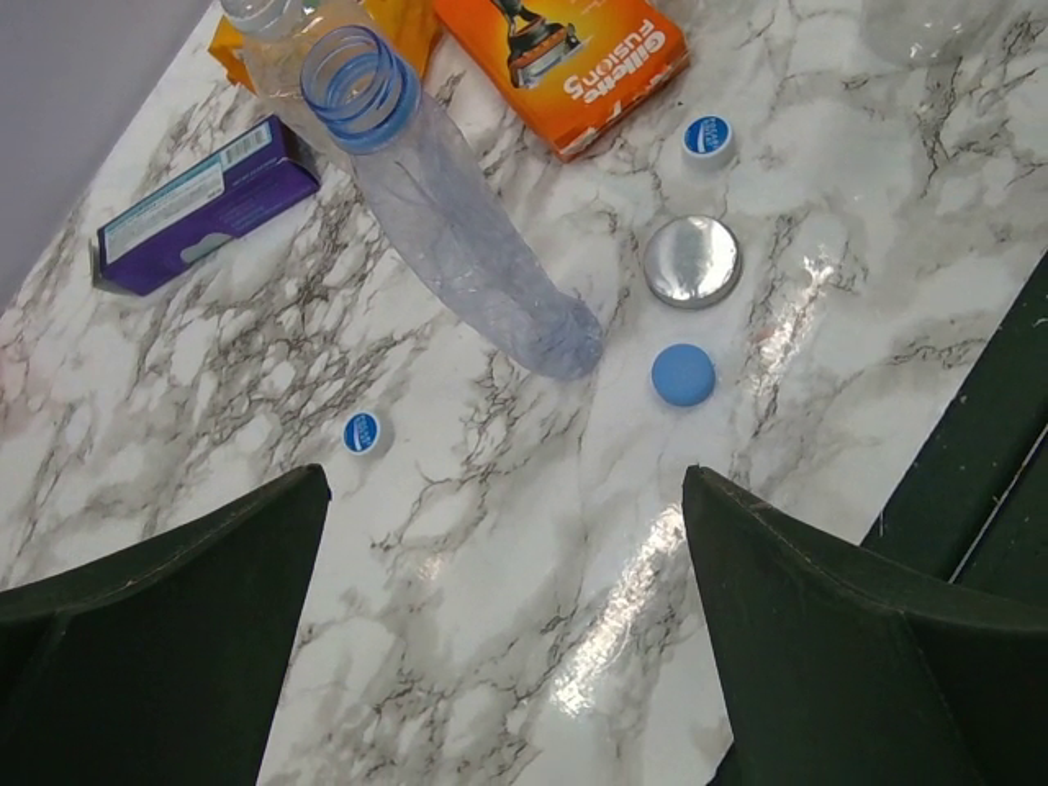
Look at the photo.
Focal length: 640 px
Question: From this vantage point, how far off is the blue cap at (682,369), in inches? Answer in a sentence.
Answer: From the viewpoint of this photo, the blue cap at (682,369) is 13.4 inches away.

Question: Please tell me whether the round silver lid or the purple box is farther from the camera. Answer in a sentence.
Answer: From the camera's viewpoint, the farther of the round silver lid and the purple box is the purple box.

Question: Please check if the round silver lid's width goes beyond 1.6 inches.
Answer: yes

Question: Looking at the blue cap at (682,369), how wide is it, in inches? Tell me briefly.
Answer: In reality, the blue cap at (682,369) is 1.3 inches wide.

